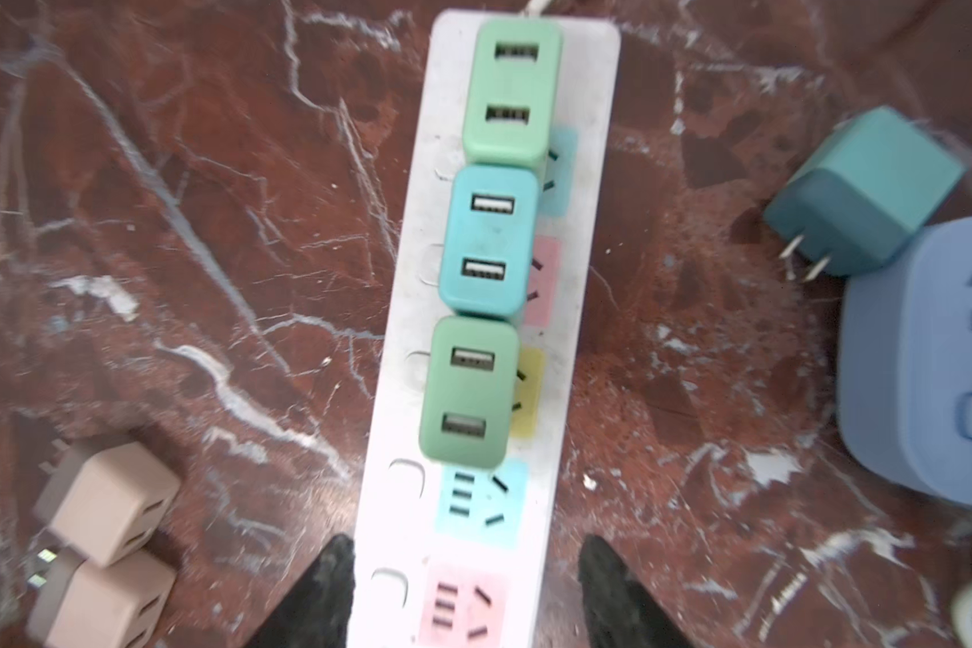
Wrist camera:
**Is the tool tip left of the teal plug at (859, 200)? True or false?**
True.

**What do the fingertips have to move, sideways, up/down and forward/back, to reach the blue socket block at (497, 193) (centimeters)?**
Right 1.2 centimeters, then up 7.1 centimeters, then forward 5.6 centimeters.

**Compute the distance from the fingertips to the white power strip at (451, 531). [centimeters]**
6.6 centimeters.

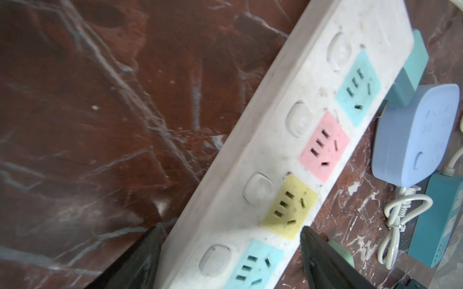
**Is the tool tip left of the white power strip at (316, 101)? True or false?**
True.

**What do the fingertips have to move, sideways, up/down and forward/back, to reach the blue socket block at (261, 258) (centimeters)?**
Right 2.0 centimeters, then down 1.7 centimeters, then back 0.1 centimeters.

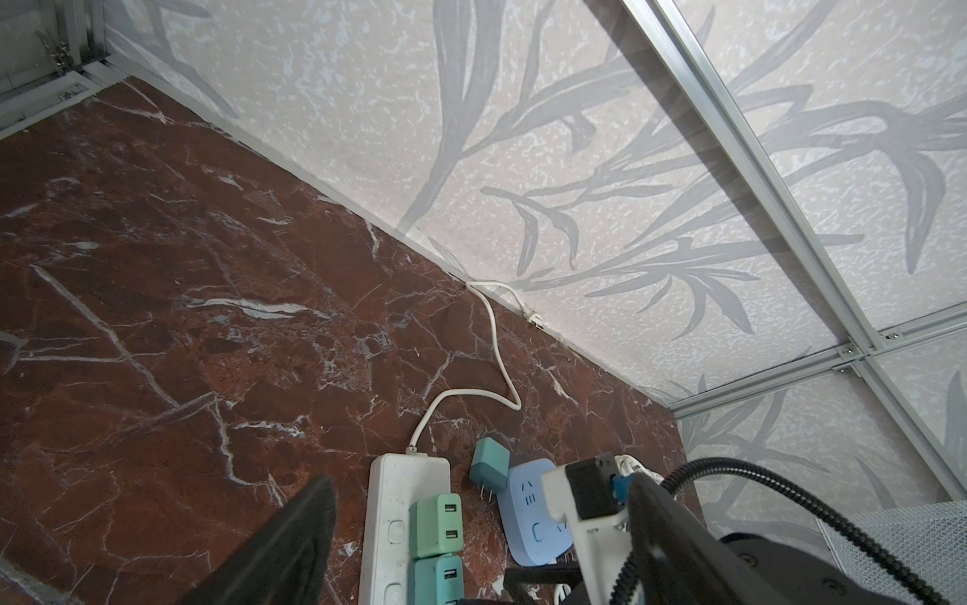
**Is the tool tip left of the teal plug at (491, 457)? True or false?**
True.

